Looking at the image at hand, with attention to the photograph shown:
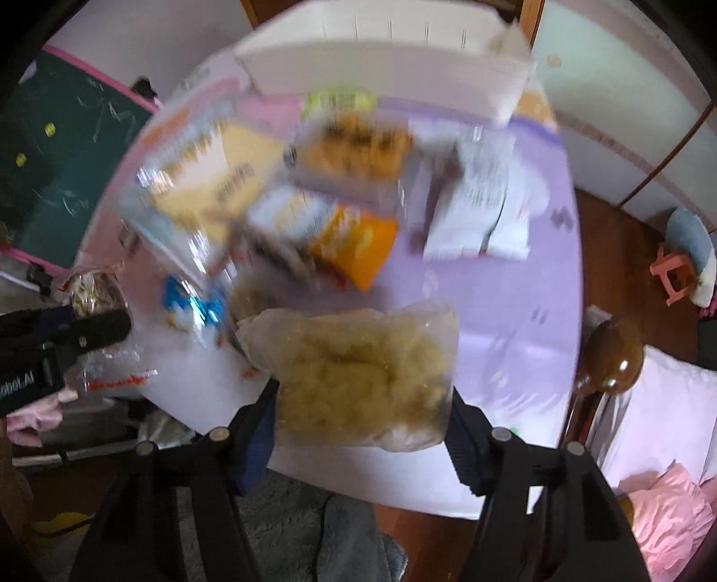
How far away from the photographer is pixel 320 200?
0.601ft

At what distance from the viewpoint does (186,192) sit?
0.18m

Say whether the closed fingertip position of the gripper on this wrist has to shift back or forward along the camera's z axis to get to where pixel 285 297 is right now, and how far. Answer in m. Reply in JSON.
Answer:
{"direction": "forward", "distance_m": 0.064}

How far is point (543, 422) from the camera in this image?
0.15 metres

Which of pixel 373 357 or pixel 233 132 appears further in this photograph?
pixel 233 132

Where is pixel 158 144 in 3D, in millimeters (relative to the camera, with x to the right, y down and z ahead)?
(-305, -249, 274)

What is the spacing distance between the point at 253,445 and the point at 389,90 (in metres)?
0.29

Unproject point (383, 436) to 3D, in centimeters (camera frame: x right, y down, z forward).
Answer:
(0.9, 4.9, 9.6)

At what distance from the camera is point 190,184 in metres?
0.18

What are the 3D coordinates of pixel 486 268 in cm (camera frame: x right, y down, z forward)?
(9.1, -2.9, 17.9)

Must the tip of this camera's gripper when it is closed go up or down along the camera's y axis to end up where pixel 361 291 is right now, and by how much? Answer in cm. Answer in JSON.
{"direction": "up", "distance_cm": 4.8}

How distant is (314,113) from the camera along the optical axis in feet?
0.70

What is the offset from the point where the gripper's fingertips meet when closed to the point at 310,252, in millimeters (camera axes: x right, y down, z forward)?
(-34, -74, 49)

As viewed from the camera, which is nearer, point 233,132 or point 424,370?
point 424,370

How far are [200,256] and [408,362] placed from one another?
0.617 feet

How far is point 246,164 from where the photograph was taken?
0.613 ft

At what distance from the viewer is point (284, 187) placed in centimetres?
19.0

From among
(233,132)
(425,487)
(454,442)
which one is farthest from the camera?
(233,132)

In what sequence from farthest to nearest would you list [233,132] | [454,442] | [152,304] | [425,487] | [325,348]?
[152,304], [233,132], [425,487], [325,348], [454,442]

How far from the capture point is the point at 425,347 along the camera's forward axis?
106 mm

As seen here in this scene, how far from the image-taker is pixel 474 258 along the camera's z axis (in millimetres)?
181

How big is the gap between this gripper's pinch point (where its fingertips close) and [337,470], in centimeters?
8.7

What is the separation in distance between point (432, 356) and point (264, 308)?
0.440 feet

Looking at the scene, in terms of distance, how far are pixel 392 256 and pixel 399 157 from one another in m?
0.07

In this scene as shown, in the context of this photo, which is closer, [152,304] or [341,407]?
[341,407]

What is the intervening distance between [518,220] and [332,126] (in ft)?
0.49

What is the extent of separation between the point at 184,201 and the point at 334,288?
14.4cm
